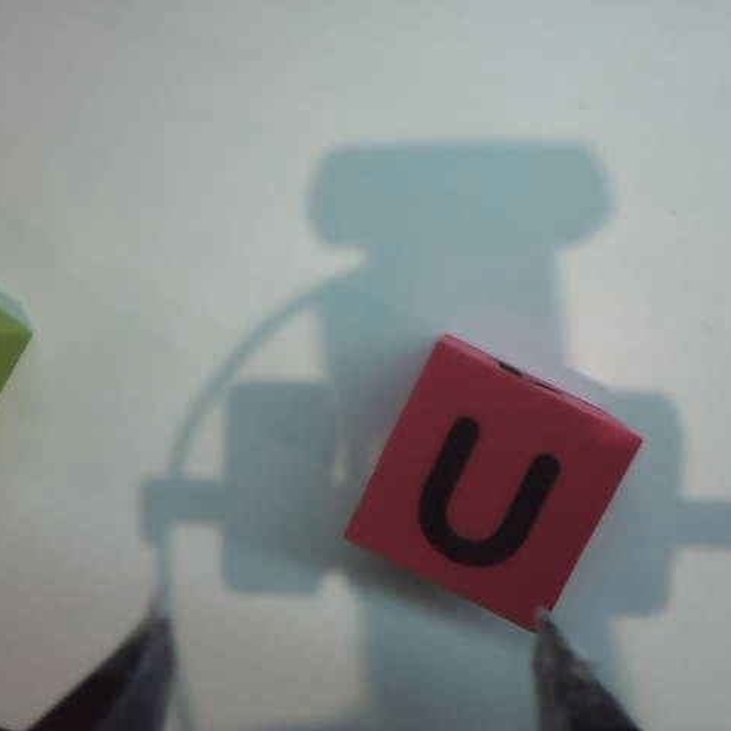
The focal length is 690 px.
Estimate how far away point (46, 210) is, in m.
0.221
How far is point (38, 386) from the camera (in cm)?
22.3
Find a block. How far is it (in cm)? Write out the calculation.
Position in the image: (492, 480)
Edges: (442, 586), (543, 383)
Size in the image = sqrt((543 - 442)^2 + (586 - 383)^2) = 227 px
Physical size: about 5.2 cm
Depth = focal length * physical size / size in the image = 690 * 5.2 / 227 = 15.8 cm
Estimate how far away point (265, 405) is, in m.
0.215
